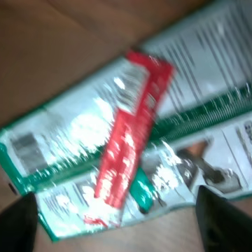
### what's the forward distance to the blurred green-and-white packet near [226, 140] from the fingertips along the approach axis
approximately 0.067 m

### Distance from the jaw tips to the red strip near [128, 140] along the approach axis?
approximately 0.086 m

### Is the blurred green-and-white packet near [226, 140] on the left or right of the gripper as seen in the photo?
right

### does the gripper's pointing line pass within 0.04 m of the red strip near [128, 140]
yes

